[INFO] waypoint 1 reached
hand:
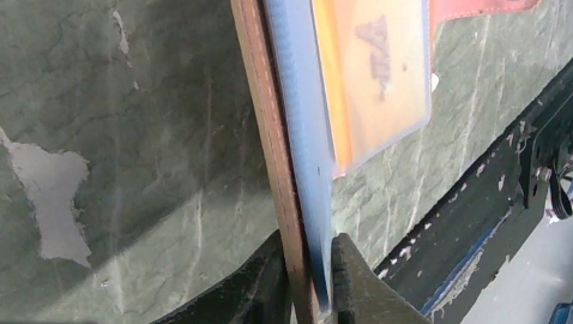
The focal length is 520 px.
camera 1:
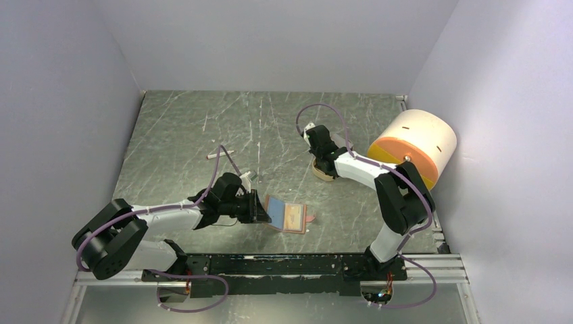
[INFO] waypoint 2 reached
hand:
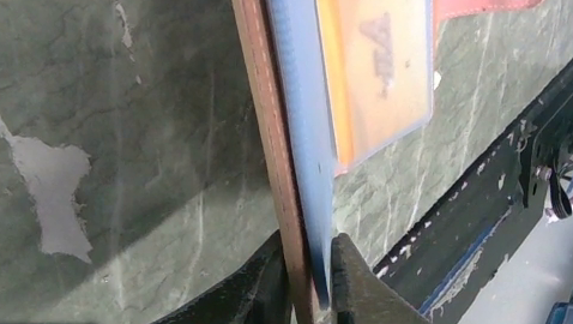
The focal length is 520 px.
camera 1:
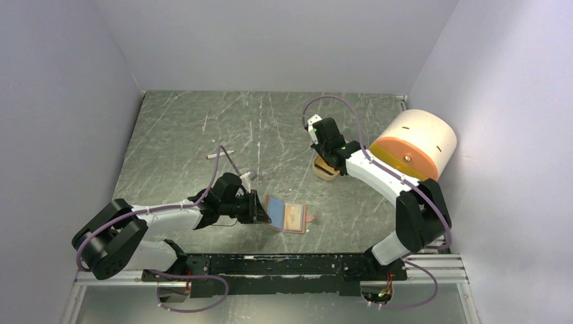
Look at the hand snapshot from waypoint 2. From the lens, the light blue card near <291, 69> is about 4 in away.
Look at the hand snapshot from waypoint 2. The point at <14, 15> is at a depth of 5 in.
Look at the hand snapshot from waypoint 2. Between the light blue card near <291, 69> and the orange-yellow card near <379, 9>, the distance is 4 in.
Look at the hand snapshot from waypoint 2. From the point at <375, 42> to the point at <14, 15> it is 5 in.
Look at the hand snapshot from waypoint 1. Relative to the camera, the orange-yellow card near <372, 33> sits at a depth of 7 in.
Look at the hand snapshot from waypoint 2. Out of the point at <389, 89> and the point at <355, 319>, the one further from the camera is the point at <389, 89>.
